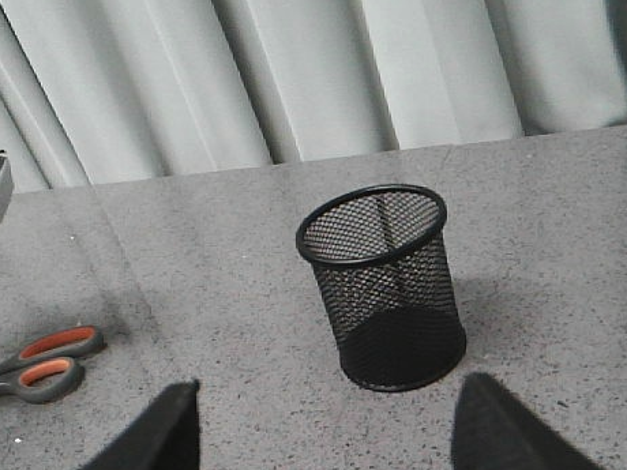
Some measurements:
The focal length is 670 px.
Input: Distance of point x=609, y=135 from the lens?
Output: About 59.3 cm.
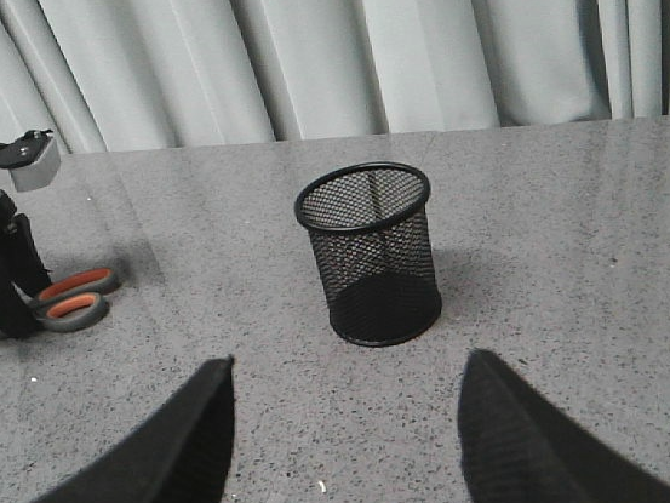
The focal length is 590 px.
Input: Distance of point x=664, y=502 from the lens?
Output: About 6.5 cm.
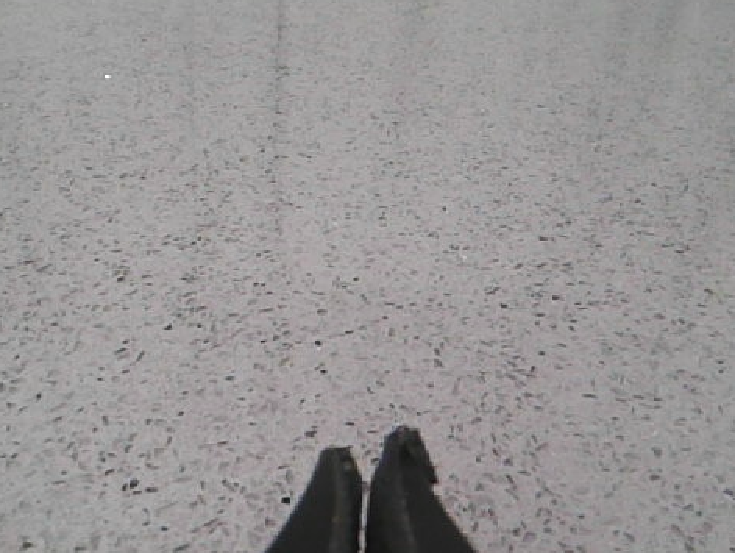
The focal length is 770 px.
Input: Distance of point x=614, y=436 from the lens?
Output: About 18.1 cm.
